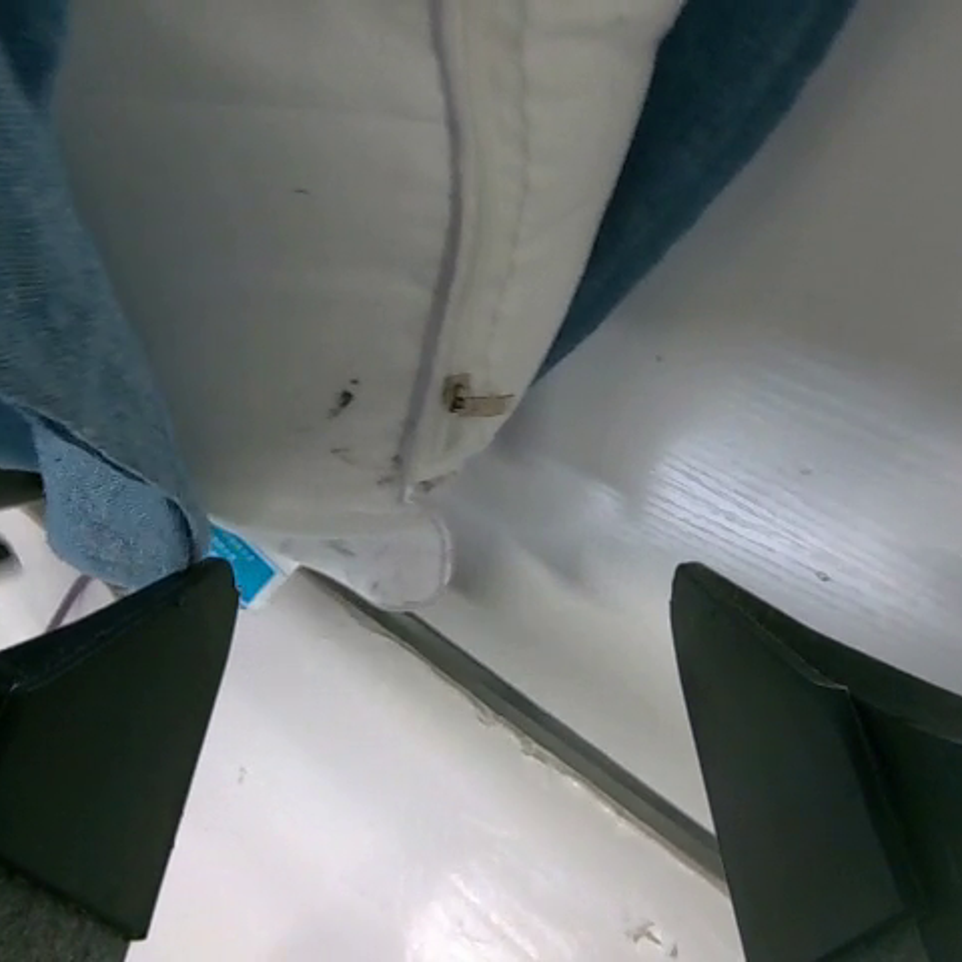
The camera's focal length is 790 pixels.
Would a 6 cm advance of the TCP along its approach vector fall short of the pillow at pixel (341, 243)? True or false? false
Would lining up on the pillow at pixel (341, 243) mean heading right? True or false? false
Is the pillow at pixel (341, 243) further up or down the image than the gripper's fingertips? up
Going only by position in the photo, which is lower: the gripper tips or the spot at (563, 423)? the gripper tips
